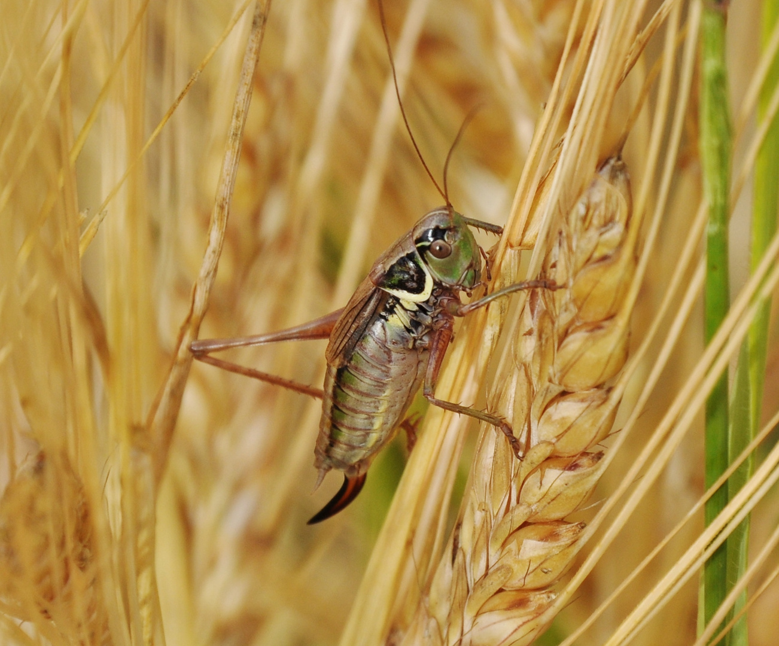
Length of the grasshopper at x=386, y=345 in centimetres? Roughly is fine. Don't use digits.
two centimetres

Camera distance of the grasshopper at x=386, y=345 in centimetres? Roughly is fine. Don't use digits.
five centimetres

